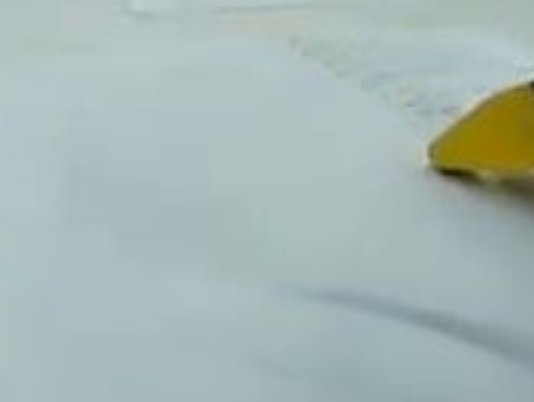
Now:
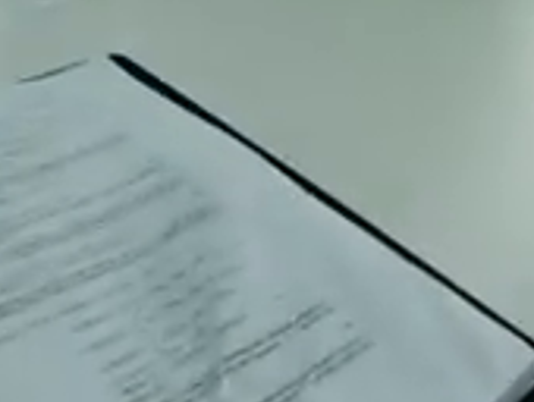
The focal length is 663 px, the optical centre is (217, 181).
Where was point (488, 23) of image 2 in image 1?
out of view
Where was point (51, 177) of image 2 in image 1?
[494, 72]
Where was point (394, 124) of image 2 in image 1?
out of view
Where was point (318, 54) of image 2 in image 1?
out of view
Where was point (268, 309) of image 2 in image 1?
out of view
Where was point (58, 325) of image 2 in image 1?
out of view
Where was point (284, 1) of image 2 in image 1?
out of view
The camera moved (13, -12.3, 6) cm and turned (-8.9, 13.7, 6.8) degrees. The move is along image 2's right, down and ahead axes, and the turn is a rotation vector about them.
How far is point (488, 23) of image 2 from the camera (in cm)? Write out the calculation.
Same point in image 1: out of view, so can't triangulate
Estimated depth ≈ 50.0 cm
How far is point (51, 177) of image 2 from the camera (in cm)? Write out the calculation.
Same point in image 1: (494, 72)
Lens distortion: too large to triangulate
Estimated depth ≈ 28.5 cm
